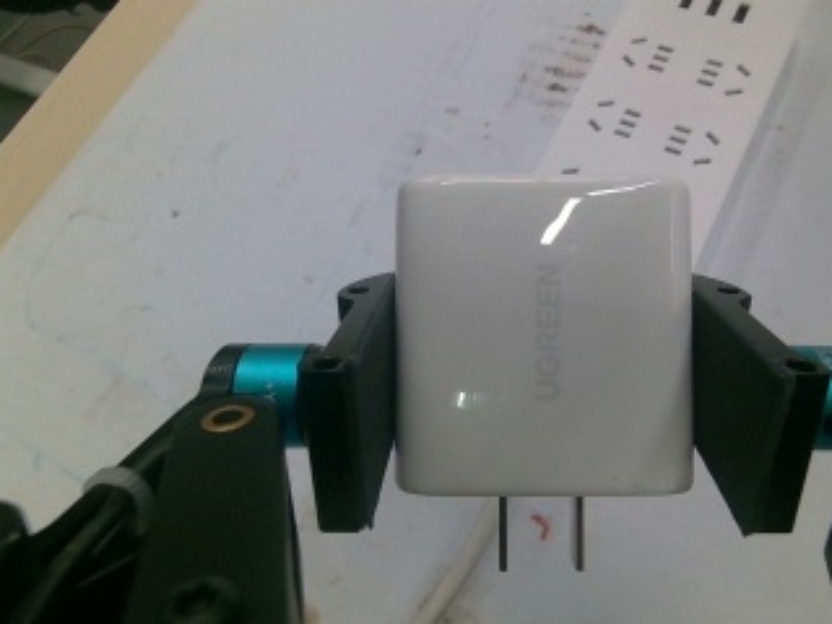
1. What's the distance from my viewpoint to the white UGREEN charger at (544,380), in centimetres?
9 centimetres, roughly.
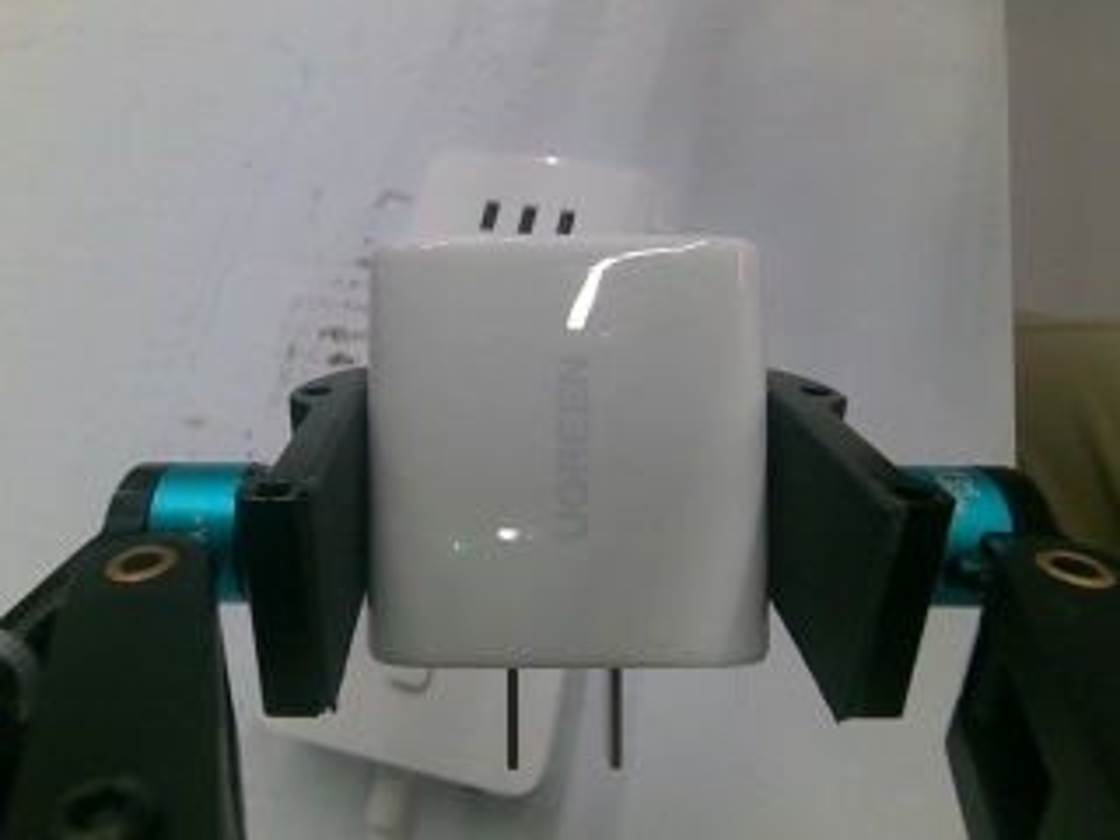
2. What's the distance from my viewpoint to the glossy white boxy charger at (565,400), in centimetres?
9 centimetres, roughly.
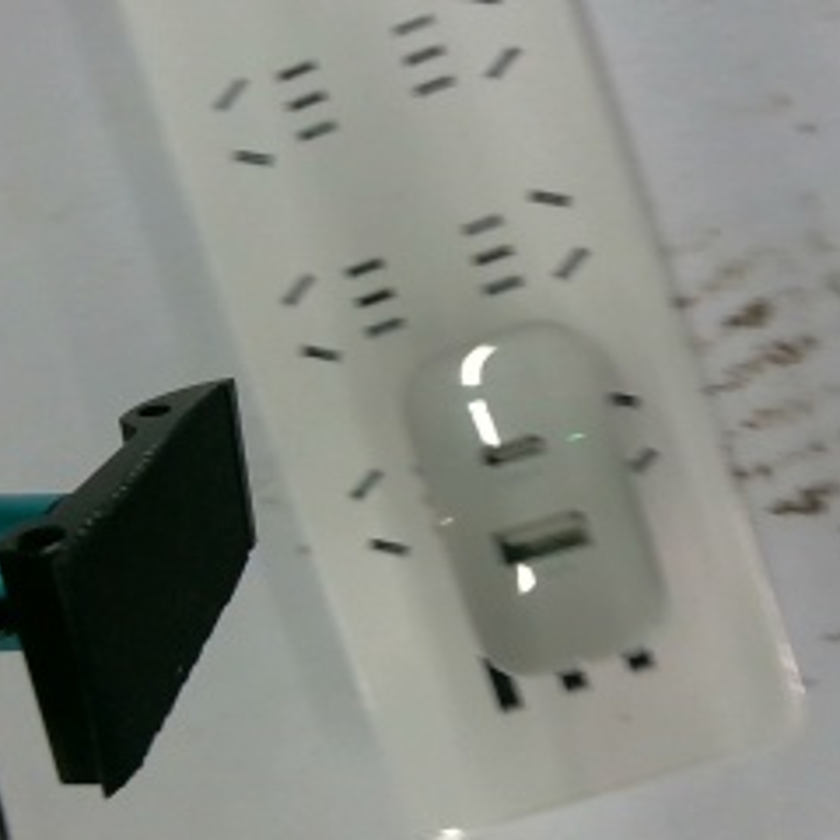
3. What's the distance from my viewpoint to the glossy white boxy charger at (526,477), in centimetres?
15 centimetres, roughly.
